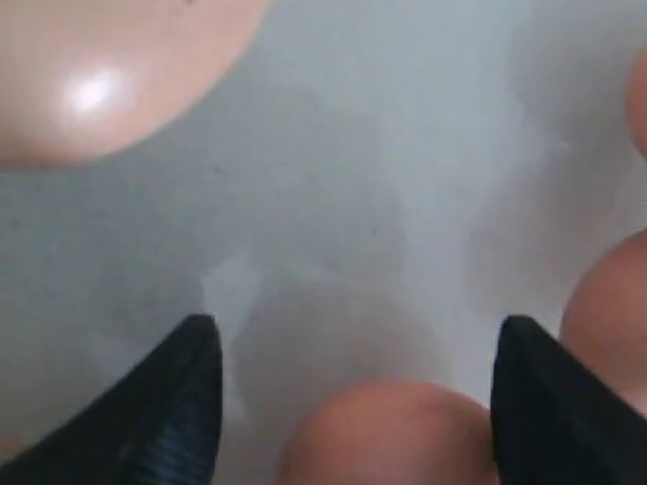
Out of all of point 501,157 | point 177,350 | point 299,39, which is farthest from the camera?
point 501,157

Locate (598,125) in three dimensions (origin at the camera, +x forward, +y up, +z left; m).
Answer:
(0.153, 0.026, -0.061)

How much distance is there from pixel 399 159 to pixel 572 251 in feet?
0.17

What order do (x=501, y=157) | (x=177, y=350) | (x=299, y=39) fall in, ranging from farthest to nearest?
(x=501, y=157) > (x=299, y=39) > (x=177, y=350)

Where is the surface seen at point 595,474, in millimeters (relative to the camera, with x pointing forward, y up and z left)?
(78, -24, -29)

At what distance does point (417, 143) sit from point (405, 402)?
5.0 centimetres

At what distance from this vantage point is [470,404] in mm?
130

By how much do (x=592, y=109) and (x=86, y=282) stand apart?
10.8cm

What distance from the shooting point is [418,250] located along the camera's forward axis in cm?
14.9

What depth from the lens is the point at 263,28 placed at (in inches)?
4.86

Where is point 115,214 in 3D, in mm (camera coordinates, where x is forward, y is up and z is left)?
(127, 5, 36)

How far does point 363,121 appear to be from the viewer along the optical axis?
0.444ft

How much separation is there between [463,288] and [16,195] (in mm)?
90

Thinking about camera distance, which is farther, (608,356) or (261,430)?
(261,430)

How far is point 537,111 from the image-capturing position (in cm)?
14.7

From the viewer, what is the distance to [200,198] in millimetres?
130

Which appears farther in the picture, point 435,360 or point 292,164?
point 435,360

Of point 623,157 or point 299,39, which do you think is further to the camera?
point 623,157

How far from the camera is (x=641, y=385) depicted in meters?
0.13

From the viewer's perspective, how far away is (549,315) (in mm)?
166

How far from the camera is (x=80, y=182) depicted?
0.403 feet

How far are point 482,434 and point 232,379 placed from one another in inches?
1.96

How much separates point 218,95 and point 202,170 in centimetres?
1.4
